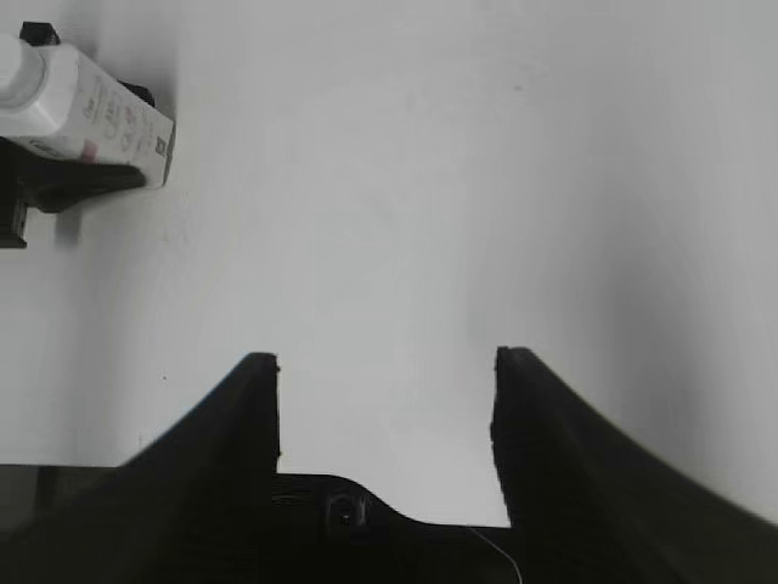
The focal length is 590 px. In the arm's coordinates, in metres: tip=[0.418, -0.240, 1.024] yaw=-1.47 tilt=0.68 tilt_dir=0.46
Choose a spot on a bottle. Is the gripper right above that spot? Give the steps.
Bottle: pixel (91, 112)
Going straight down, the gripper lands at: (489, 392)
Error right in the image ≈ -0.218 m
Error up in the image ≈ 0.163 m
Image right, in the arm's axes = (cos(yaw), sin(yaw)) = (cos(-1.47), sin(-1.47)) = (0.101, -0.995)
Image up, in the arm's axes = (-sin(yaw), cos(yaw)) = (0.995, 0.101)
Move = error right × image right + error up × image up = -0.218 × (0.101, -0.995) + 0.163 × (0.995, 0.101) = (0.140, 0.233) m
Target = tip + move = (0.418, -0.240) + (0.140, 0.233) = (0.558, -0.007) m
Distance to move = √(0.140² + 0.233²) = 0.272 m
Lined up (within 0.02 m)? 0.272 ≥ 0.02, so no
